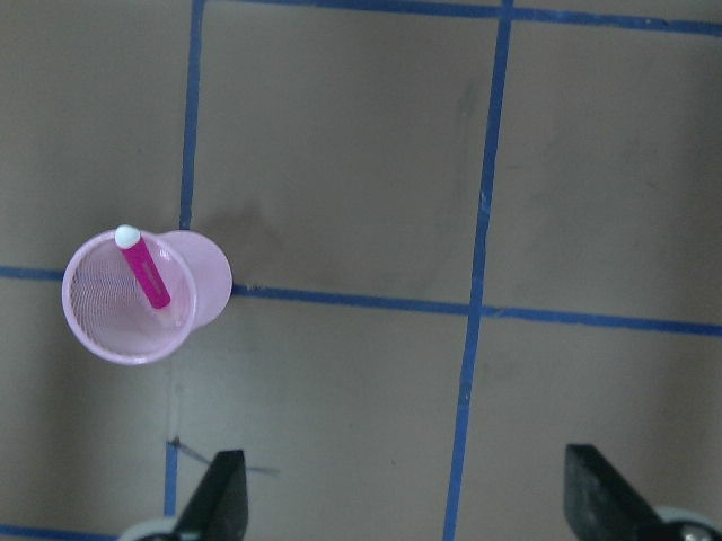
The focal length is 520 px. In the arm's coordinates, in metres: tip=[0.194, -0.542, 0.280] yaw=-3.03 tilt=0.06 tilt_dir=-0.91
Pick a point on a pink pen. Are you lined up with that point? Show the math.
Pink pen: at (129, 239)
Going straight down, the gripper lands at: (389, 320)
Error right in the image ≈ -0.160 m
Error up in the image ≈ 0.070 m
Image right, in the arm's axes = (cos(yaw), sin(yaw)) = (cos(-3.03), sin(-3.03)) = (-0.994, -0.111)
Image up, in the arm's axes = (-sin(yaw), cos(yaw)) = (0.111, -0.994)
Move = error right × image right + error up × image up = -0.160 × (-0.994, -0.111) + 0.070 × (0.111, -0.994) = (0.167, -0.052) m
Target = tip + move = (0.194, -0.542) + (0.167, -0.052) = (0.361, -0.594) m
Distance to move = √(0.167² + (-0.052)²) = 0.175 m
Lined up (within 0.02 m)? 0.175 ≥ 0.02, so no
